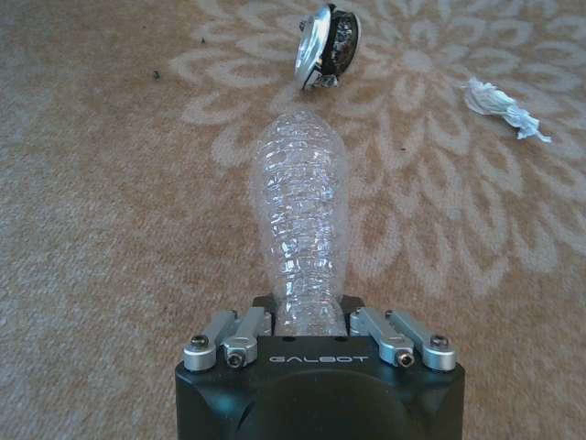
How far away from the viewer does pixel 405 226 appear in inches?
10.64

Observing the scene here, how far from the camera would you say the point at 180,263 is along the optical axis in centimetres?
24.2

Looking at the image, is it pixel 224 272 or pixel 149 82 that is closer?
pixel 224 272

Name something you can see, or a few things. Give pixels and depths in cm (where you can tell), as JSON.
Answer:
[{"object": "silvery cup", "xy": [325, 41], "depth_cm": 26.8}, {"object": "white scrap", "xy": [499, 104], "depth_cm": 31.6}, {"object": "bumpy clear bottle", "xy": [301, 221]}]

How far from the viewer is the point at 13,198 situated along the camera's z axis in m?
0.250

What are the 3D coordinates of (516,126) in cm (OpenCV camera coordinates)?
(20.2, -8.5, 31.5)

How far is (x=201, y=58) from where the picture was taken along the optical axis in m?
0.324

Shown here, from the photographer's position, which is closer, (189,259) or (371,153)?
(189,259)

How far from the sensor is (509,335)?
24.3cm

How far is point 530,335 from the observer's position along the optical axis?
244 mm

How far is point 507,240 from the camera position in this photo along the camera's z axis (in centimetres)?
27.4

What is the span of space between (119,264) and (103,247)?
1.7cm

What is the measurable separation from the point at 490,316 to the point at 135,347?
23.6 centimetres

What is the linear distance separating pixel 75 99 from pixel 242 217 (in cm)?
17.4

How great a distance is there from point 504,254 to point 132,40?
365 mm

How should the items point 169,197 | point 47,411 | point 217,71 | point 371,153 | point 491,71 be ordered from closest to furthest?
point 47,411
point 169,197
point 371,153
point 217,71
point 491,71

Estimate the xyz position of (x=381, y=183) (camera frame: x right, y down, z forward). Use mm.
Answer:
(74, -31, 285)

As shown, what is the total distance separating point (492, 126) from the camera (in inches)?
12.71
